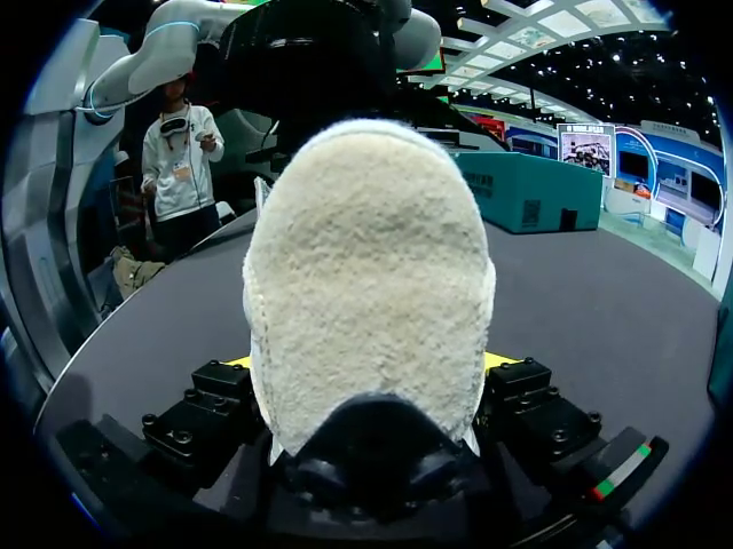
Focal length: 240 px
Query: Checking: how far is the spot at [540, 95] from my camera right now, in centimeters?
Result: About 443.8 cm.
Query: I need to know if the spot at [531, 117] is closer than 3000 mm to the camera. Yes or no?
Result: no
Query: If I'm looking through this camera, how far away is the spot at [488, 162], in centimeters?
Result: Its depth is about 40.5 cm.
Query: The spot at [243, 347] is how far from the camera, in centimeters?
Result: It's about 15.9 cm away.
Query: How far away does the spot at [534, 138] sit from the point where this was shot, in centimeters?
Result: It's roughly 489.8 cm from the lens.
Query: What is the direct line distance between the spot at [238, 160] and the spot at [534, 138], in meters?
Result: Somewhere around 6.868 m.
